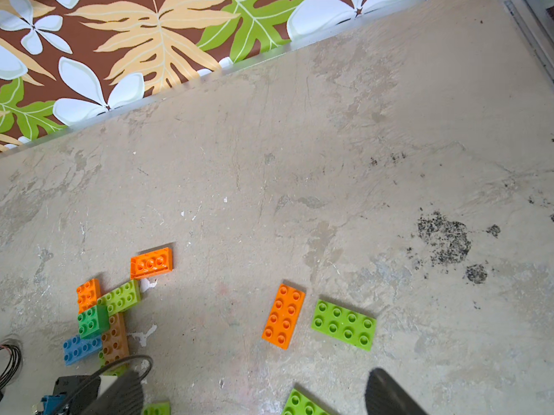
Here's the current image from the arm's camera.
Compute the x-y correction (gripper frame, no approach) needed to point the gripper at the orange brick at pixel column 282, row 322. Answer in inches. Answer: 1.3 inches right, 6.1 inches down.
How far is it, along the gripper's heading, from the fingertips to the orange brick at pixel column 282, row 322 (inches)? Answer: Roughly 7.3 inches.
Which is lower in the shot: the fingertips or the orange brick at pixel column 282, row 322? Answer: The fingertips.
